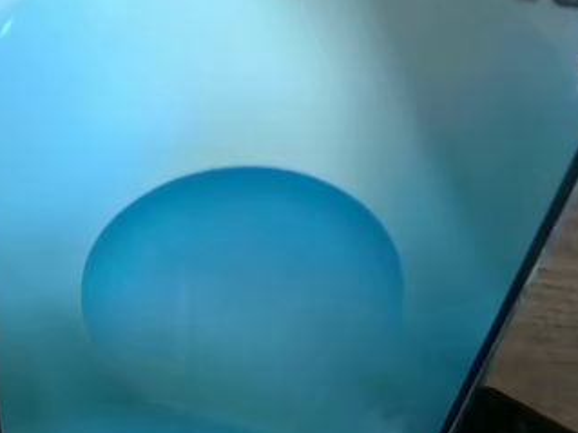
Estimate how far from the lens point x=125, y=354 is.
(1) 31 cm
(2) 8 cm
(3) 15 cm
2
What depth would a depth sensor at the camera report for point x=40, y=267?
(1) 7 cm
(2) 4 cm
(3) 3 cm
1
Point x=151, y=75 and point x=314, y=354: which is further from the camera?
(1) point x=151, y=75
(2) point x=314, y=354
2
